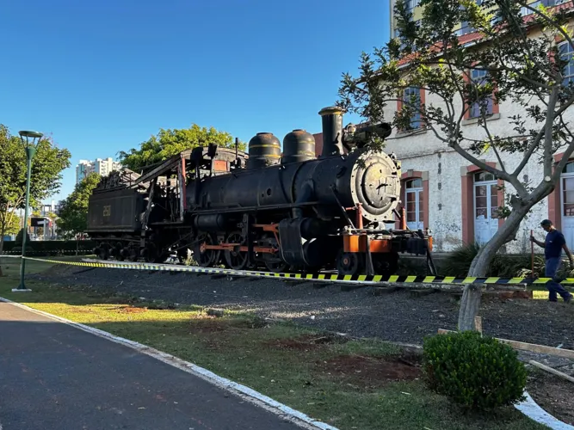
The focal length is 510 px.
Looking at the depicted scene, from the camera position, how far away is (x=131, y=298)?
1174 centimetres

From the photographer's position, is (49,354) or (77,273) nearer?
(49,354)

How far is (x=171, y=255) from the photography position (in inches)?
787

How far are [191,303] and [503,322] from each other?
5.97 metres

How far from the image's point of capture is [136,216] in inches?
743

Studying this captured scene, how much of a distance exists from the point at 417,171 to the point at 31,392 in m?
18.2

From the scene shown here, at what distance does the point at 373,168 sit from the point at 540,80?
5.98 m

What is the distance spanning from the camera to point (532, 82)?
6.20m

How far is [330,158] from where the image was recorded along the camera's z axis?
41.5ft

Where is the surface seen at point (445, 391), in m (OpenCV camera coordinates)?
(1.26, 1.41, 4.15)

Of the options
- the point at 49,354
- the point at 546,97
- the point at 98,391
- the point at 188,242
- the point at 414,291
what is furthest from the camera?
the point at 188,242

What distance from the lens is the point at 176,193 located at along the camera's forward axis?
1826 centimetres

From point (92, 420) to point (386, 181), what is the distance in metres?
9.81

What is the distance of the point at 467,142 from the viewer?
19.3m

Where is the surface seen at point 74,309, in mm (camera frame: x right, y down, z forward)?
(-4330, 1919, 10221)

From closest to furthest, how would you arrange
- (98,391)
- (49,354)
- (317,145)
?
(98,391)
(49,354)
(317,145)

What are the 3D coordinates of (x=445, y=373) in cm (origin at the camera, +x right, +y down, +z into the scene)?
(126, 127, 416)

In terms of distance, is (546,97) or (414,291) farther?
(546,97)

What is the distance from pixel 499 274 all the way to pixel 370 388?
1053 centimetres

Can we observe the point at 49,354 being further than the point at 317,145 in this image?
No

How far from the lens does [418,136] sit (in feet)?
68.9

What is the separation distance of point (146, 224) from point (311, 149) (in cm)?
726

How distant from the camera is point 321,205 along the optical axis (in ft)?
40.7
